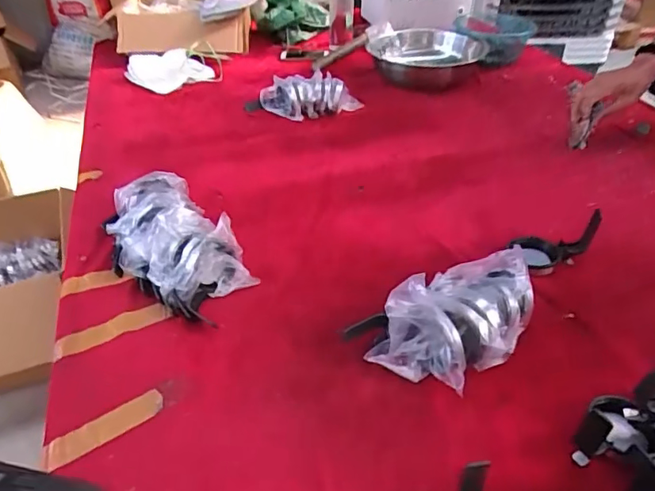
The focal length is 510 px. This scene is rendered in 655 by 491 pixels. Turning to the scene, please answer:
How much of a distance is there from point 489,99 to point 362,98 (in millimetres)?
278

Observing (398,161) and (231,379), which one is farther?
(398,161)

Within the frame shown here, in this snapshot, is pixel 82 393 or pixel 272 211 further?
pixel 272 211

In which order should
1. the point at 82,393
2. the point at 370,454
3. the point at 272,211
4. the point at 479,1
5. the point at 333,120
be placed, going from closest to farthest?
the point at 370,454 → the point at 82,393 → the point at 272,211 → the point at 333,120 → the point at 479,1

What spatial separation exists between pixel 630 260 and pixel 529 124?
1.321 ft

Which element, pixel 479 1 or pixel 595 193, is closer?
pixel 595 193

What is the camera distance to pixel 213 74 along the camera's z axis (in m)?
1.381

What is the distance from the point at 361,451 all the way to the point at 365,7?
154.0cm

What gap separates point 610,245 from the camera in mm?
810

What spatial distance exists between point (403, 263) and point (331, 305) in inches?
5.52

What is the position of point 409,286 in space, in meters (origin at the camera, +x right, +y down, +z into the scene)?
(0.092, 0.046, 0.583)

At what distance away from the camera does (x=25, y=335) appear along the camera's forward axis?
1.198m

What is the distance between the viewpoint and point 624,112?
3.656ft

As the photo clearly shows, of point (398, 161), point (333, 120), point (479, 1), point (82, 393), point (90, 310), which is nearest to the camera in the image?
point (82, 393)

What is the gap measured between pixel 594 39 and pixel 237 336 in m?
2.000

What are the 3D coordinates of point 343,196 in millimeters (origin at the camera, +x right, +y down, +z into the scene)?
(28, -86, 911)

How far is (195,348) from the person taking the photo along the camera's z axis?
62.7 centimetres

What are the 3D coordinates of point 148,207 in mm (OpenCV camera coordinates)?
(-267, -57, 750)

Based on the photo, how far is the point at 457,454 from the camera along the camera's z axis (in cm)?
51.6

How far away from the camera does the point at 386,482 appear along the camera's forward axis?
500 mm

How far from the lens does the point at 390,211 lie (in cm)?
88.1

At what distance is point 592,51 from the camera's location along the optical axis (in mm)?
2108

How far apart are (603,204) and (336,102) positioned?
0.564 m
